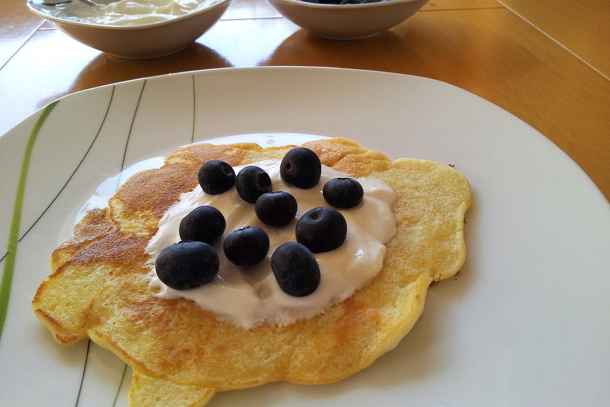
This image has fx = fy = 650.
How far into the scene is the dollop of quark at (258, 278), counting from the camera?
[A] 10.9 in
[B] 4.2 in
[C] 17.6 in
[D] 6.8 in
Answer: [D]
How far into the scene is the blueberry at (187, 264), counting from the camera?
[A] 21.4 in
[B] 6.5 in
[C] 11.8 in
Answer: [B]
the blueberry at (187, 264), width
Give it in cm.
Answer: 1.6 cm
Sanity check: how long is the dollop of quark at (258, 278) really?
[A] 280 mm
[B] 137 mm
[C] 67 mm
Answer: [C]
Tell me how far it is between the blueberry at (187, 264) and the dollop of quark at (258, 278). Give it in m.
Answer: 0.020 m
